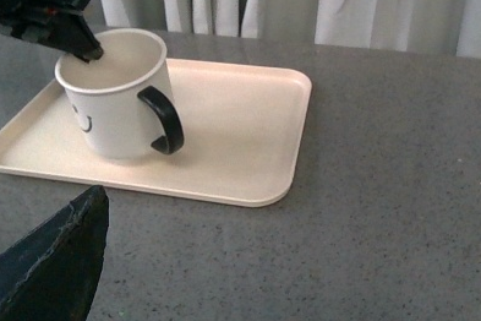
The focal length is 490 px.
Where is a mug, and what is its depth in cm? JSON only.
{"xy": [119, 93], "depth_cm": 40.5}
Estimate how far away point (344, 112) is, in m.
0.548
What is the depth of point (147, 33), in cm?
46.4
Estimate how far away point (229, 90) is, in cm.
58.4
